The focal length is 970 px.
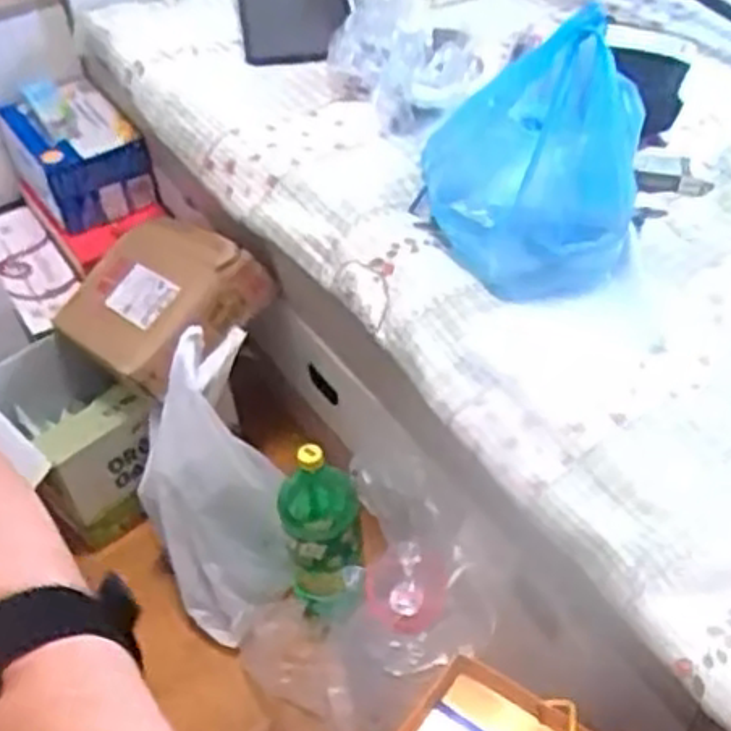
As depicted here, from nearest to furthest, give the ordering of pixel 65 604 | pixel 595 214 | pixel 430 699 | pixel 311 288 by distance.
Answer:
pixel 65 604 < pixel 430 699 < pixel 595 214 < pixel 311 288

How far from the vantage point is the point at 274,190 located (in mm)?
1298

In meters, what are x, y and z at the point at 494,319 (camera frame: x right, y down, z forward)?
(0.145, -0.051, 1.095)

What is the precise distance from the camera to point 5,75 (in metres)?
1.597

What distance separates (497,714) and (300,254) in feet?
2.038

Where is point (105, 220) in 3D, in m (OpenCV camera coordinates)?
(-0.408, -0.225, 1.610)

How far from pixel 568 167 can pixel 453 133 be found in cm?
15.0

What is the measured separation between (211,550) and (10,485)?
102.3 centimetres

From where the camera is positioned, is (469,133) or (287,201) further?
(287,201)

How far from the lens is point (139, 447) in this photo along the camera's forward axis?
4.459ft

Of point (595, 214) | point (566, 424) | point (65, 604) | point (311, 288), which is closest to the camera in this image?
point (65, 604)

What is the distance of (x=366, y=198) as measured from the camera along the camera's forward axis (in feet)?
4.101

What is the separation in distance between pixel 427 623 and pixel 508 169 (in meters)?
0.528

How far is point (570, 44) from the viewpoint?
3.378ft

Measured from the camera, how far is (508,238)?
1.136m

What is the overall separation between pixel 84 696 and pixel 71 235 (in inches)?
57.71

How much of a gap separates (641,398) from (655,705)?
1.058 feet

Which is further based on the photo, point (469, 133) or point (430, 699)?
point (469, 133)

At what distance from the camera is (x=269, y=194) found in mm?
1292

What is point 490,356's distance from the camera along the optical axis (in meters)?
1.073

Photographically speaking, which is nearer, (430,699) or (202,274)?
(430,699)

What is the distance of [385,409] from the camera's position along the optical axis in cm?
126.2

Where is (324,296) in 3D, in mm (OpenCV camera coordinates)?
(-51, -85, 1251)
